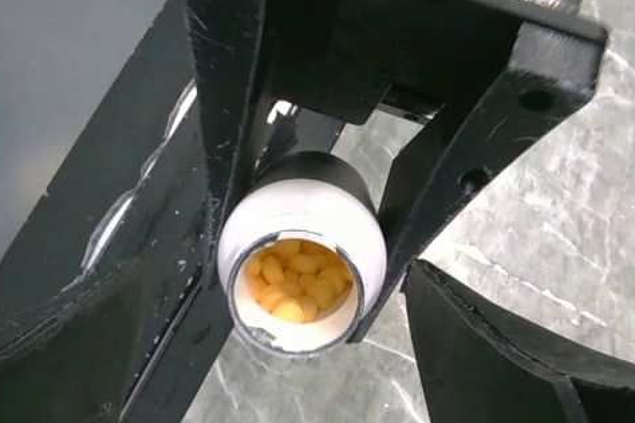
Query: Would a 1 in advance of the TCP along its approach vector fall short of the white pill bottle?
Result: no
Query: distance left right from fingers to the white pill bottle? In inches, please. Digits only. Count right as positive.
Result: +0.4
